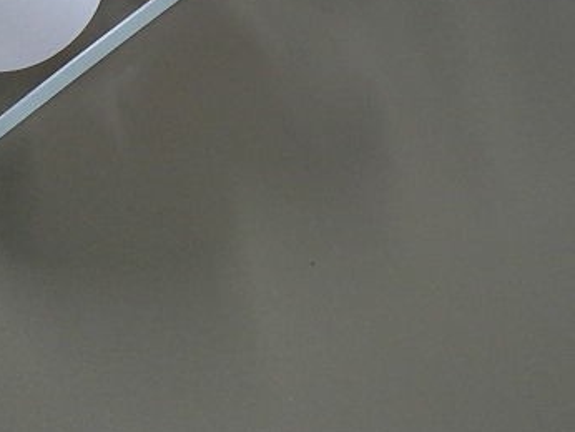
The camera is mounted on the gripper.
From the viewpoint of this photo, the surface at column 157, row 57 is 365 mm away.
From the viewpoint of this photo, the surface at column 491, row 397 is 330 mm away.
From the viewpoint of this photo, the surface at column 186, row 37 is 364 mm away.
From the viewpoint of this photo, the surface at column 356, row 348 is 340 mm away.
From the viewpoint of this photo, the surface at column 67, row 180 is 365 mm away.
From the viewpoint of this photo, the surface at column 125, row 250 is 358 mm away.
